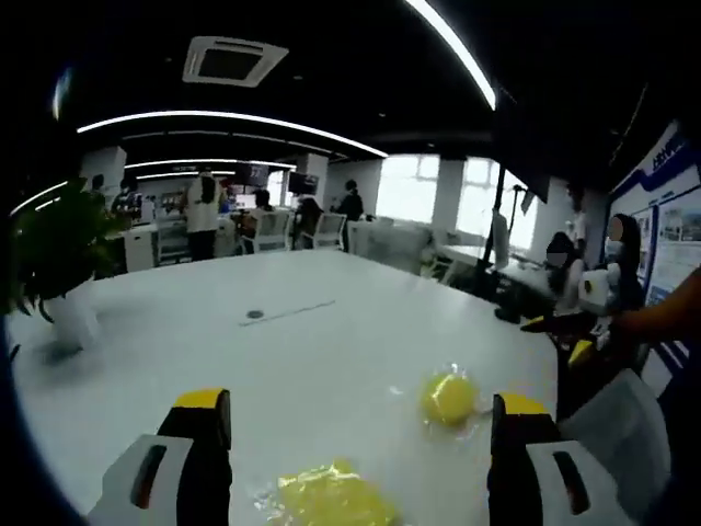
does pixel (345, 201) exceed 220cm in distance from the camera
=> yes
